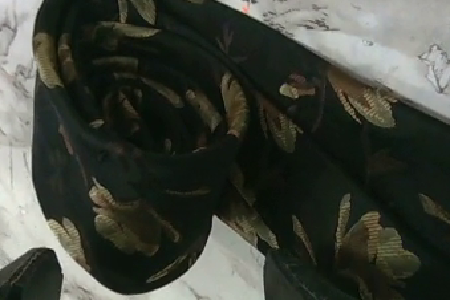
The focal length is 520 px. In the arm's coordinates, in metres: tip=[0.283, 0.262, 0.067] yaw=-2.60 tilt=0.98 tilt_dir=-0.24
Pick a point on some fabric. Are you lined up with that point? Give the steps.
Fabric: pixel (182, 114)
Where the gripper would land if it went straight down: (158, 260)
Offset right in the image ≈ -0.022 m, ignoring height (the point only appears right of the landing spot because of the viewpoint)
Offset up in the image ≈ 0.038 m
Image right, in the arm's axes = (cos(yaw), sin(yaw)) = (cos(-2.60), sin(-2.60)) = (-0.857, -0.516)
Image up, in the arm's axes = (-sin(yaw), cos(yaw)) = (0.516, -0.857)
Move = offset right × image right + offset up × image up = -0.022 × (-0.857, -0.516) + 0.038 × (0.516, -0.857) = (0.038, -0.021) m
Goal = tip + move = (0.283, 0.262) + (0.038, -0.021) = (0.321, 0.241) m
Length of the move = √(0.038² + (-0.021)²) = 0.043 m
Lined up (within 0.02 m)? 0.043 ≥ 0.02, so no
